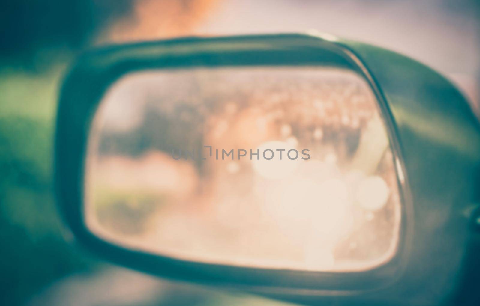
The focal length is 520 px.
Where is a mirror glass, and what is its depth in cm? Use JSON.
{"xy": [245, 167], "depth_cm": 28.6}
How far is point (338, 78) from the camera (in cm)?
24.3
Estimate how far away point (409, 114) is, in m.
0.198
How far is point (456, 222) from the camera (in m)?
0.197
